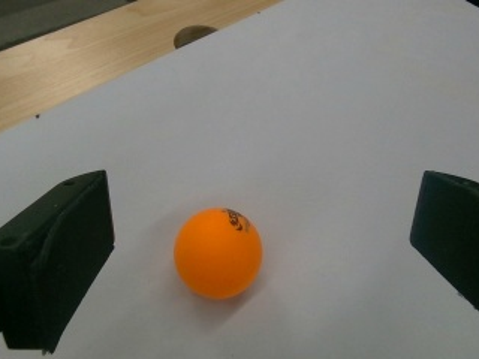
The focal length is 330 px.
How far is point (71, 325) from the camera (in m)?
0.149
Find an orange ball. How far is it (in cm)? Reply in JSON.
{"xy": [217, 243], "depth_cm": 13.6}
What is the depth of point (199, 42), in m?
0.259
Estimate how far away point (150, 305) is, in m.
0.156
